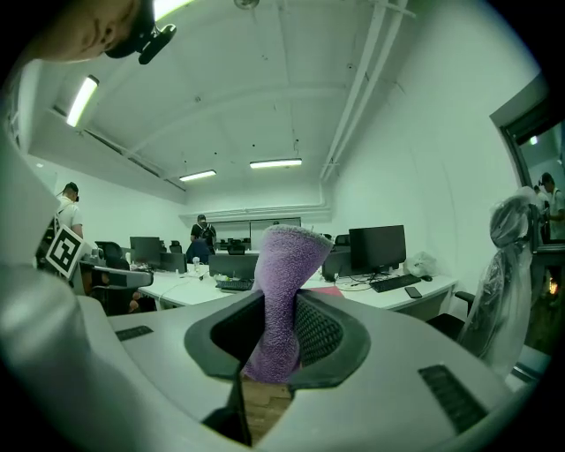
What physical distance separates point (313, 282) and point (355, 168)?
2356mm

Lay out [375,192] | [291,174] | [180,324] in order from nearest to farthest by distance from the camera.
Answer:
[180,324] → [375,192] → [291,174]

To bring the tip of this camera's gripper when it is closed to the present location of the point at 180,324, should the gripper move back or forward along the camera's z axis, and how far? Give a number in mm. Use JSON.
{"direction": "back", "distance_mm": 62}

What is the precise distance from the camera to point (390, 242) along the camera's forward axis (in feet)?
3.385

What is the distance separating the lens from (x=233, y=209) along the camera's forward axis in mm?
3998

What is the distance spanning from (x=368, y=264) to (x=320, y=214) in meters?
3.281

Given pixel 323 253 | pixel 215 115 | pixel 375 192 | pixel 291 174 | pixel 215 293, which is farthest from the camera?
pixel 291 174

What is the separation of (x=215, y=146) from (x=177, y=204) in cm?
278.2

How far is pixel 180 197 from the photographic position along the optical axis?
429.2 centimetres

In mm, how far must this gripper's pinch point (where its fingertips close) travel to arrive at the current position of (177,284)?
1417

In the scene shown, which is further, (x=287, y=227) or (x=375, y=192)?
(x=375, y=192)

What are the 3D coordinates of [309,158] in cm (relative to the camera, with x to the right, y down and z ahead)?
(80.8, -181.7, 344.6)

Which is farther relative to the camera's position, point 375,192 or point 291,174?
point 291,174

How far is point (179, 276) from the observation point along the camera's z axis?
4.060ft

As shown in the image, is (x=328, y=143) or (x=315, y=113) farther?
(x=328, y=143)

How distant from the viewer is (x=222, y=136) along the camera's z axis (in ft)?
8.363

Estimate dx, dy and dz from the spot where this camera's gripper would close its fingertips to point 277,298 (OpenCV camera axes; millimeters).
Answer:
(5, 1, -19)

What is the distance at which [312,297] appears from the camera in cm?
8.5

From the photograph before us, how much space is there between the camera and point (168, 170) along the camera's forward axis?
3.434 m

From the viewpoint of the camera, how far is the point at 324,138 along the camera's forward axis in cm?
269.0

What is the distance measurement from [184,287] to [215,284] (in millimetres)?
289

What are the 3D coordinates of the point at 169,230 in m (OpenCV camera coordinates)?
(-3.657, 0.233, 3.644)

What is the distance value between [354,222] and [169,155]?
16.307 ft

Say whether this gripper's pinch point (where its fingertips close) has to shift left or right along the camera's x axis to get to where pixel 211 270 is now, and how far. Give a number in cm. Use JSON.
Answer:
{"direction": "left", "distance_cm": 73.4}

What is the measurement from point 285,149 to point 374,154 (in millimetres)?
2134

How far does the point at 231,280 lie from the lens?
3.992ft

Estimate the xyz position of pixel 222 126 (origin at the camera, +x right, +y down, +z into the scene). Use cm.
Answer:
(-118.9, -201.6, 228.4)
